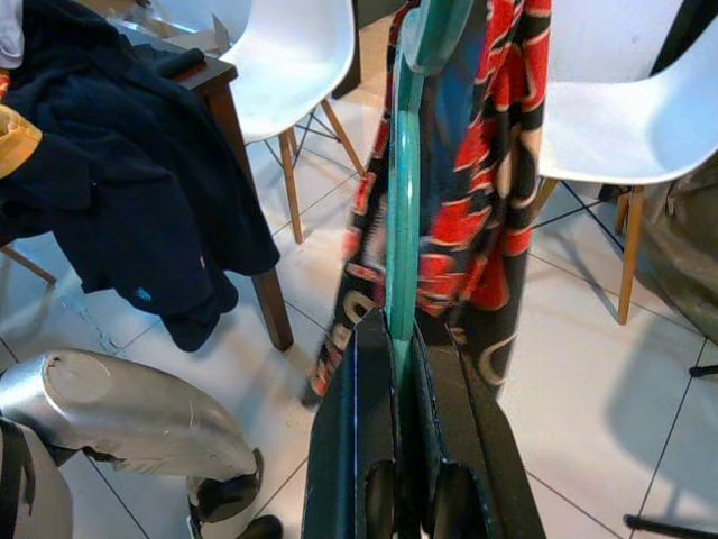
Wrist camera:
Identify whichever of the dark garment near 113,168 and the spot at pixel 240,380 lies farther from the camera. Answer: The spot at pixel 240,380.
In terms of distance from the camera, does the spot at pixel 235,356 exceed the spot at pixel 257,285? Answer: Yes.
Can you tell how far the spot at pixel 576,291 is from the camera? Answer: 112.9 cm.
